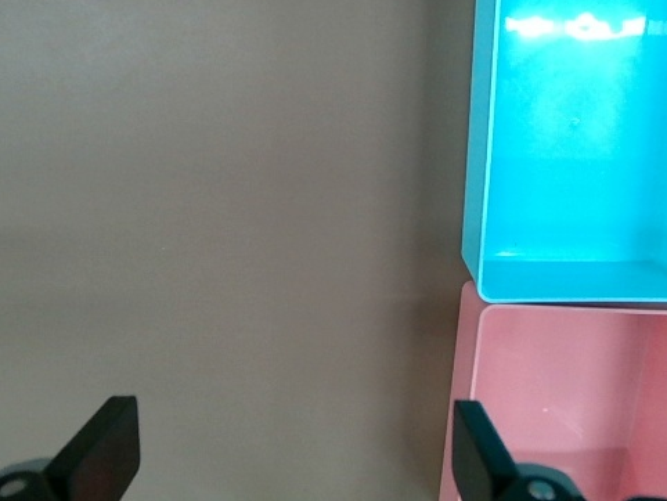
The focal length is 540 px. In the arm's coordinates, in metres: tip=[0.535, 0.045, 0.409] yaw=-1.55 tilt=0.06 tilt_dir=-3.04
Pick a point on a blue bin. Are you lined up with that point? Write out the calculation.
Blue bin: pixel (485, 133)
Where the gripper would land: (319, 204)
Error right in the image ≈ 0.148 m
Error up in the image ≈ 0.075 m
Image right, in the arm's axes = (cos(yaw), sin(yaw)) = (cos(-1.55), sin(-1.55)) = (0.021, -1.000)
Image up, in the arm's axes = (-sin(yaw), cos(yaw)) = (1.000, 0.021)
Move = error right × image right + error up × image up = 0.148 × (0.021, -1.000) + 0.075 × (1.000, 0.021) = (0.078, -0.146) m
Target = tip + move = (0.535, 0.045) + (0.078, -0.146) = (0.613, -0.101) m
Distance to move = √(0.078² + (-0.146)²) = 0.166 m
Lined up (within 0.02 m)? 0.166 ≥ 0.02, so no
